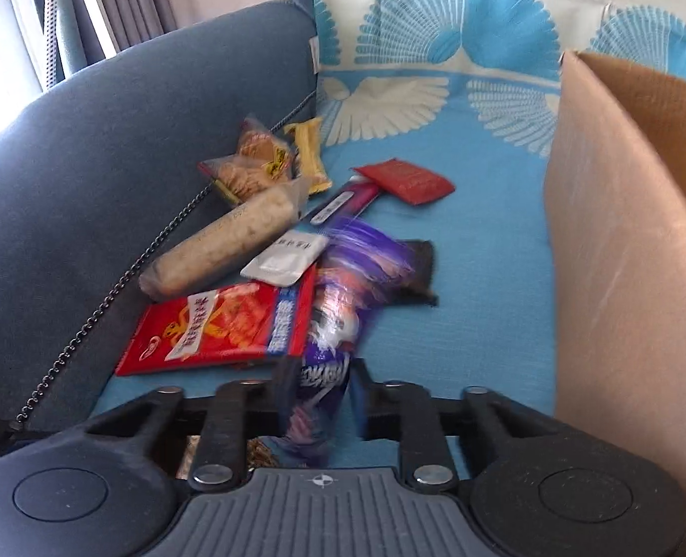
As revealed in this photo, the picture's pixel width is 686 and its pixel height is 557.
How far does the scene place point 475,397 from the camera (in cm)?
8.7

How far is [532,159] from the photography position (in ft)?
1.07

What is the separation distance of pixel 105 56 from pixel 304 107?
1.509 ft

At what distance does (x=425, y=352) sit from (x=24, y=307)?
23.3cm

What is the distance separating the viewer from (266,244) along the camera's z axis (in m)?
0.26

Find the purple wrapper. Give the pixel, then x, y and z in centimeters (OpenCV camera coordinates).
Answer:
[328,323], at (-0.5, 1.7, 13.7)

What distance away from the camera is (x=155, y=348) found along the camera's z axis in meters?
0.22

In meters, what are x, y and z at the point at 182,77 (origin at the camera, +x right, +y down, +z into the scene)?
(-0.131, -0.167, 0.256)

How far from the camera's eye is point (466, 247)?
25.7 cm

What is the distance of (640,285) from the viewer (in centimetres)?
9.7

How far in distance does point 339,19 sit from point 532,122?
0.29 meters

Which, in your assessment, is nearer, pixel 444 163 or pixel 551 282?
pixel 551 282

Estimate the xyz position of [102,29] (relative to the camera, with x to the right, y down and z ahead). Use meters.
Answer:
(-0.434, -0.460, 0.463)

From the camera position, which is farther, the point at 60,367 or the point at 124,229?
the point at 124,229

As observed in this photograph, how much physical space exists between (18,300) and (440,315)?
0.819 ft

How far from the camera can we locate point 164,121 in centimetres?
24.0

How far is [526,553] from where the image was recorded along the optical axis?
0.120ft

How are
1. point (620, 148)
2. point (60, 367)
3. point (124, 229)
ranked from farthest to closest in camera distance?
point (124, 229)
point (60, 367)
point (620, 148)
